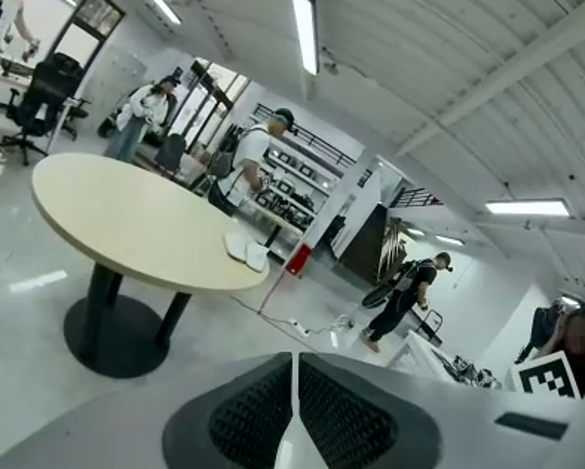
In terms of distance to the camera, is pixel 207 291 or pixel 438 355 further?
pixel 438 355

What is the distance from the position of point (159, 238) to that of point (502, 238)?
18.470 ft

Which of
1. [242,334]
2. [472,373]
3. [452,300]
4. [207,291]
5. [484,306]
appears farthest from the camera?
[452,300]

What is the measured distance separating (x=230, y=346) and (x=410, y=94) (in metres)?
3.278

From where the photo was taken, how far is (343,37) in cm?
210.1

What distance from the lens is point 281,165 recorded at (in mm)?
3825

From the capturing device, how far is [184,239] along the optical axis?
0.732 m

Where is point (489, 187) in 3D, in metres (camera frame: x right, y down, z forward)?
(3.028, -0.756, 2.795)

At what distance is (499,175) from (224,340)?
3.762m

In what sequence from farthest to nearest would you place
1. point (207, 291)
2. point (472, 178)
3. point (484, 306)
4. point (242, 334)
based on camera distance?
point (484, 306)
point (472, 178)
point (242, 334)
point (207, 291)

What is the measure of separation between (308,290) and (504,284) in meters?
4.117

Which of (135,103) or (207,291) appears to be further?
(135,103)

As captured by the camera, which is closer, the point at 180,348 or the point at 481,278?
the point at 180,348

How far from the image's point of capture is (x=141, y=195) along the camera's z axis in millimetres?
844

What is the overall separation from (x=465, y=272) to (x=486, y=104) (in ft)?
14.783

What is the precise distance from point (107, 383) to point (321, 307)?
272.9 cm

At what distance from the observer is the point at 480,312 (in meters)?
3.773

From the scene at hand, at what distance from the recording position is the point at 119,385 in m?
0.734

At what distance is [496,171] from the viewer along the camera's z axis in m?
2.354

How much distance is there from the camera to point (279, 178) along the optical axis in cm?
388.8

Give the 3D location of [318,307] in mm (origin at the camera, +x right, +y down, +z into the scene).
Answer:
(364, 1032, 3043)

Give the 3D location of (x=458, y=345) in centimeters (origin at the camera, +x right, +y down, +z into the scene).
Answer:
(351.7, 232.2, 381.6)

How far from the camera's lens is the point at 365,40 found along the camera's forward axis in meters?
1.961
